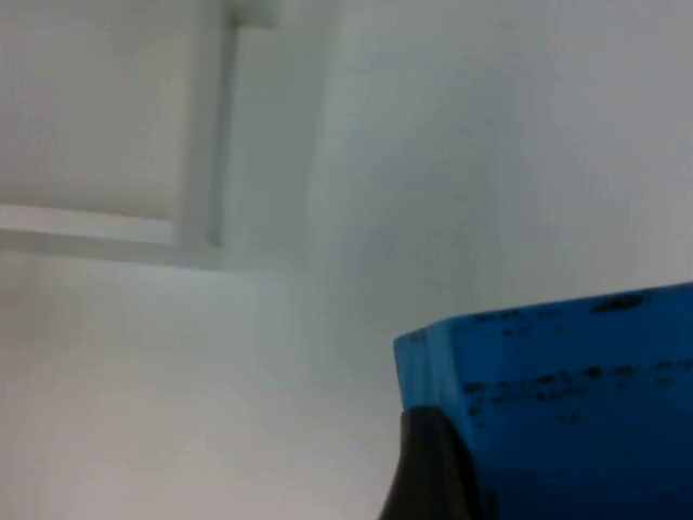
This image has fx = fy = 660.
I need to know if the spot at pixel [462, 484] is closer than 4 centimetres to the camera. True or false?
False
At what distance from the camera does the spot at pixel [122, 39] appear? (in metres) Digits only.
0.413
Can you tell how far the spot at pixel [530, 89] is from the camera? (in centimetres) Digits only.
38.1
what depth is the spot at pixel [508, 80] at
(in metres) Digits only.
0.383
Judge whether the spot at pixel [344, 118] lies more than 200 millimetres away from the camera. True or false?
True
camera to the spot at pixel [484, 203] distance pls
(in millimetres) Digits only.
364
